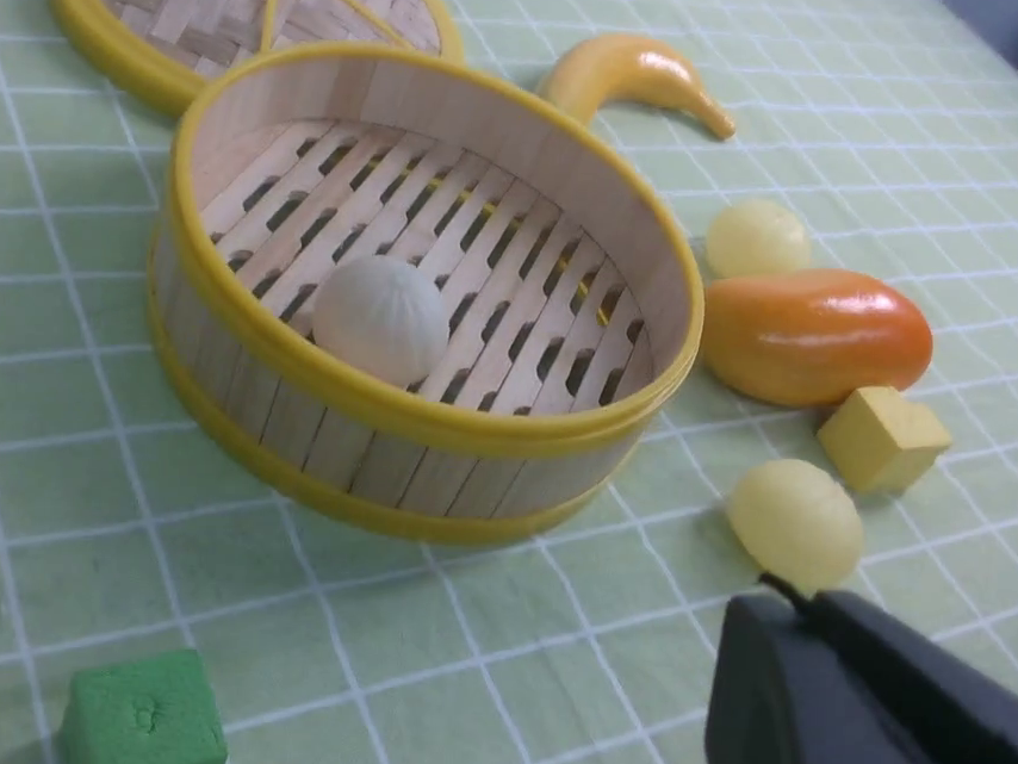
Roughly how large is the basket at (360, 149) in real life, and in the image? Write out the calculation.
True size ≈ 19.6 cm
Opposite edges: (162, 212), (678, 385)
Apparent size = √((678 - 162)² + (385 - 212)²) = 544 px
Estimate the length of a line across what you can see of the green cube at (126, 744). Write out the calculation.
True size ≈ 4.1 cm
Opposite edges: (68, 758), (220, 724)
Apparent size = √((220 - 68)² + (758 - 724)²) = 156 px
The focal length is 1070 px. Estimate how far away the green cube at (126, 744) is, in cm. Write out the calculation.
Distance = focal length · true size / apparent size = 1070 · 4.1 / 156 = 28.1 cm
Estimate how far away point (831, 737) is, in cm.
8.9
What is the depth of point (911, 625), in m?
0.45
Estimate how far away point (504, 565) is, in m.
0.40
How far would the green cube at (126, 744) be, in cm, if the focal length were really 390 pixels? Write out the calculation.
Distance = focal length · true size / apparent size = 390 · 4.1 / 156 = 10.2 cm
